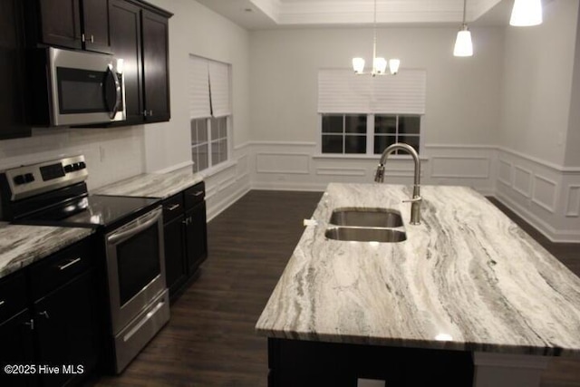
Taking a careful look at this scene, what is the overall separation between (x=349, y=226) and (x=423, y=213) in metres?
0.44

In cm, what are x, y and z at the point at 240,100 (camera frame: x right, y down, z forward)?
(-79, -149, 771)

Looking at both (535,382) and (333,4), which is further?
(333,4)

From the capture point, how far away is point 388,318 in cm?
151

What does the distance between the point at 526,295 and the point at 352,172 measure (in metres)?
6.60

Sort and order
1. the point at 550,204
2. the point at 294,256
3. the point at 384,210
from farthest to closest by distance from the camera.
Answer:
the point at 550,204 → the point at 384,210 → the point at 294,256

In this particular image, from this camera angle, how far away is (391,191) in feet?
11.4

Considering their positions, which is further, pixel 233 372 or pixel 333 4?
pixel 333 4

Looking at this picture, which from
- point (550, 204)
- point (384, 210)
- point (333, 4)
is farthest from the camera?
point (333, 4)

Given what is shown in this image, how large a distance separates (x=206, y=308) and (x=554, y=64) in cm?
471

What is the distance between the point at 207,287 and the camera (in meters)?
4.05

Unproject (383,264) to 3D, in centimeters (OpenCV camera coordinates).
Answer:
(39, 29, 199)

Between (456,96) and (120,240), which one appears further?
(456,96)

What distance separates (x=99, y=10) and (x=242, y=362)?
240cm

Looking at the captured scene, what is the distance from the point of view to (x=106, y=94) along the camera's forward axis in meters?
3.08

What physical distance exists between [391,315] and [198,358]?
1803 mm

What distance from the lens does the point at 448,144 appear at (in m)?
7.91

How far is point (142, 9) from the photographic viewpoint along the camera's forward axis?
3703 mm

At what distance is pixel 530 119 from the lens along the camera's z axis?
6.29m

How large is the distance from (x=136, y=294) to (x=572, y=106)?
4.76 meters

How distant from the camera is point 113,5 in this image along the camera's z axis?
328 centimetres

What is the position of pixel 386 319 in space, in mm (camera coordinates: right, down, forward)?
(301, 393, 1501)

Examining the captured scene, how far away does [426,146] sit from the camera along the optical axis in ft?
26.1
